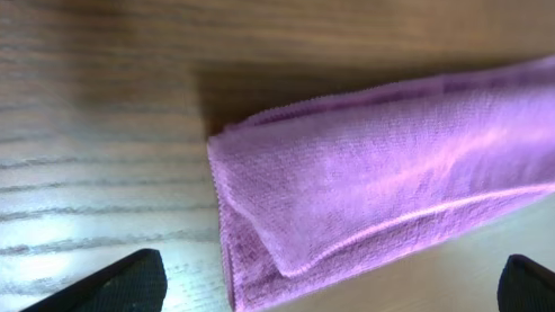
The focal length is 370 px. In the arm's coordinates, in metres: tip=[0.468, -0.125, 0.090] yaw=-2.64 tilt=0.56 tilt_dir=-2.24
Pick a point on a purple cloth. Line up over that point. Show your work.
Purple cloth: pixel (363, 174)
Spot straight below the gripper: (249, 191)
Gap right in the picture ≈ 0.058 m
Gap up in the picture ≈ -0.004 m
Picture right, in the arm's axes = (cos(yaw), sin(yaw)) = (cos(-2.64), sin(-2.64)) = (-0.877, -0.481)
Picture up, in the arm's axes = (-sin(yaw), cos(yaw)) = (0.481, -0.877)
Move = gap right × picture right + gap up × picture up = 0.058 × (-0.877, -0.481) + (-0.004) × (0.481, -0.877) = (-0.053, -0.024) m
Target = tip + move = (0.468, -0.125) + (-0.053, -0.024) = (0.415, -0.149) m
Length of the move = √((-0.053)² + (-0.024)²) = 0.058 m
Lined up to begin with (within 0.02 m)? 0.058 ≥ 0.02, so no
